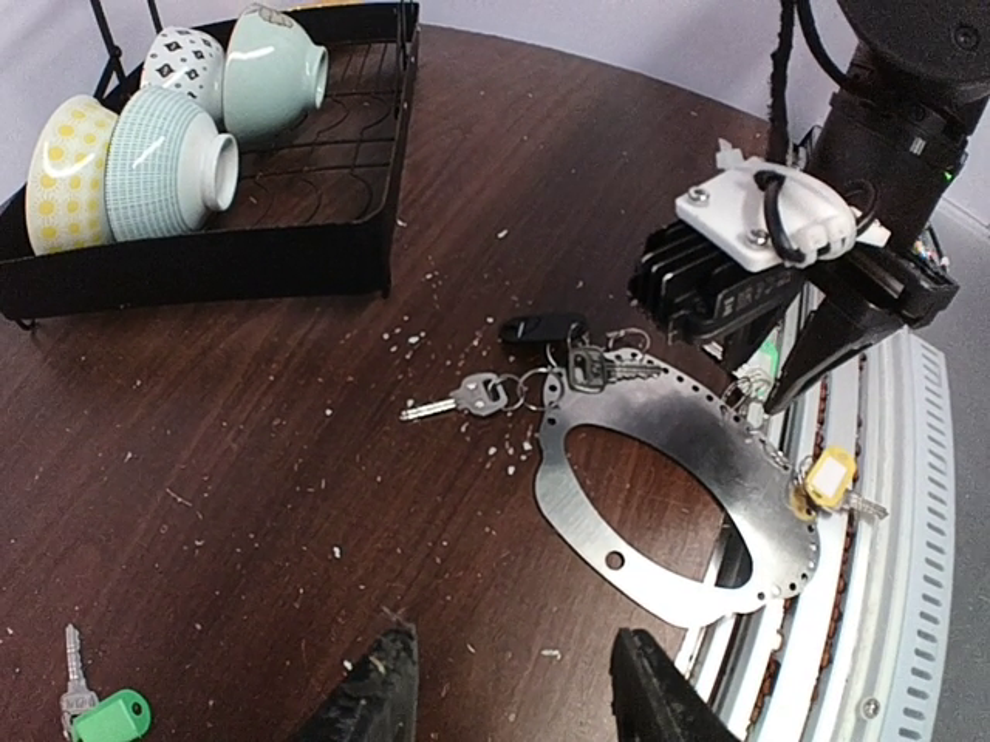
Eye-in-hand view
Move the end effector until it points at the green-tagged key at <121, 718> — how far in each direction, sideways and vertical? (in millimeters) Count right and down as positive.
[-171, +108]
how to center the jaws on the black dish tray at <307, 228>? left or right, up or down, how much
(in millimeters) Use signs: + is right and down.
[-99, -60]
Can you see if the yellow tag at <829, 478> is left of the fingertips? Yes or no?
no
